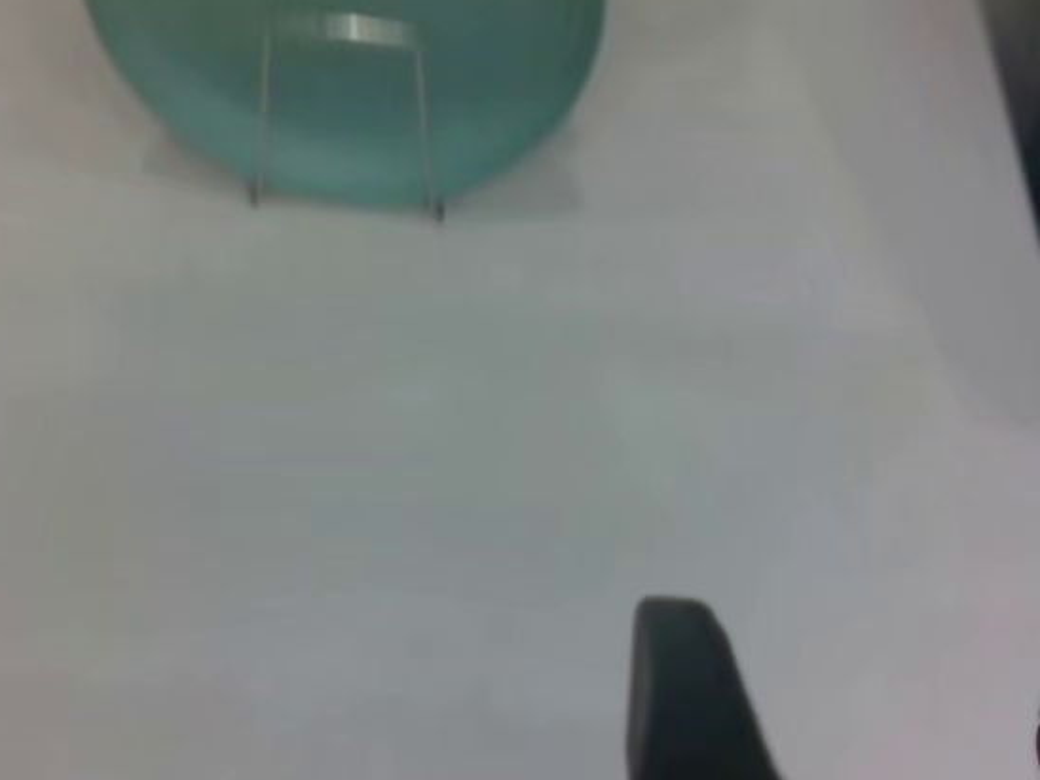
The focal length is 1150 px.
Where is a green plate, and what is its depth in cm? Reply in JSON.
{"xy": [219, 19], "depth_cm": 52.1}
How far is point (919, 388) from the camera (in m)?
0.501
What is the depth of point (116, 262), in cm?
50.9
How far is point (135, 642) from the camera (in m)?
0.428
